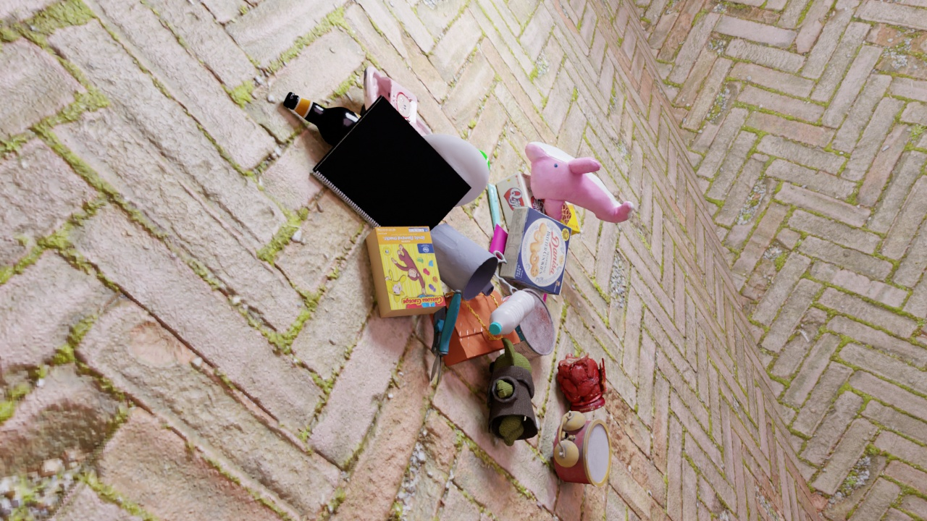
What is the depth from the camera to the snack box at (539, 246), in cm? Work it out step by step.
Edge pixels: (541, 212), (523, 287)
Actual size across the view ≈ 15.3 cm
Size in the image = √((541 − 523)² + (287 − 212)²) = 77 px
Focal length ≈ 660 px
Distance from the camera = focal length × actual size ÷ size in the image = 660 × 15.3 ÷ 77 = 131.1 cm
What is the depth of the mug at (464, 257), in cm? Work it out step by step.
Edge pixels: (430, 231), (494, 274)
Actual size across the view ≈ 12.4 cm
Size in the image = √((494 − 430)² + (274 − 231)²) = 77 px
Distance from the camera = focal length × actual size ÷ size in the image = 660 × 12.4 ÷ 77 = 106.3 cm
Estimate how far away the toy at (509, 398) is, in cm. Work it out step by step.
Edge pixels: (502, 338), (512, 444)
Actual size across the view ≈ 17.5 cm
Size in the image = √((512 − 502)² + (444 − 338)²) = 106 px
Distance from the camera = focal length × actual size ÷ size in the image = 660 × 17.5 ÷ 106 = 109.0 cm
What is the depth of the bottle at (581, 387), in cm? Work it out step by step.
Edge pixels: (584, 355), (584, 413)
Actual size across the view ≈ 11.3 cm
Size in the image = 413 − 355 = 58 px
Distance from the camera = focal length × actual size ÷ size in the image = 660 × 11.3 ÷ 58 = 128.6 cm
